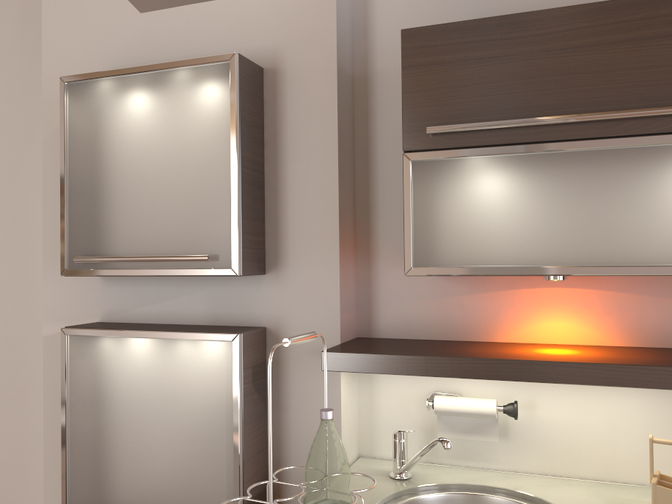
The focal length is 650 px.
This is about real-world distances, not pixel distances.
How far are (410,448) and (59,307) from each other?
3.98 feet

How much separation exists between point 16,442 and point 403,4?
2037mm

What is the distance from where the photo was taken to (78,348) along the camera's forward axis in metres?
1.90

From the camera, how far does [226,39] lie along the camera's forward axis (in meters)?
1.92

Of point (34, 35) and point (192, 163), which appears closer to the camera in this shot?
point (192, 163)

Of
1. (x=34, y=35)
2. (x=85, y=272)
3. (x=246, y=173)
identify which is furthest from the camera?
(x=34, y=35)

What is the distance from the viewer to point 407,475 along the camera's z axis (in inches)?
68.7

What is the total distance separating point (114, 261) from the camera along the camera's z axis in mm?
1822

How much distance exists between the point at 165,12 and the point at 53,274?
921 millimetres

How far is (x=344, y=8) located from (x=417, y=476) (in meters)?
1.32

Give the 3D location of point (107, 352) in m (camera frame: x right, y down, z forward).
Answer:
(-0.66, 0.29, 1.87)

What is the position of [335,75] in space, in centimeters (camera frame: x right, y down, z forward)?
(0, -49, 180)

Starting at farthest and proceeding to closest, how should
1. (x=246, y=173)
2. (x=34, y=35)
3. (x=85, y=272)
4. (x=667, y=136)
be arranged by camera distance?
1. (x=34, y=35)
2. (x=85, y=272)
3. (x=246, y=173)
4. (x=667, y=136)

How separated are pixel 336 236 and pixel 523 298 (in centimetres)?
54

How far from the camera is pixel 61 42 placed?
6.98 ft

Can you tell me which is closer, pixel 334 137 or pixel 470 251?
pixel 470 251

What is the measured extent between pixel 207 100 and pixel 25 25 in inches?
43.3

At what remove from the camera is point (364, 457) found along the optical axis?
1.93 m

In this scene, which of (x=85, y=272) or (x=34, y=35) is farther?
(x=34, y=35)

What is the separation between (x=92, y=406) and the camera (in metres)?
1.88

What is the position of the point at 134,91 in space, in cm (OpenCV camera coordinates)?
(-57, -46, 184)

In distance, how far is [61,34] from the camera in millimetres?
2128

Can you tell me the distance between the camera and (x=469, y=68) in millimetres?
1517
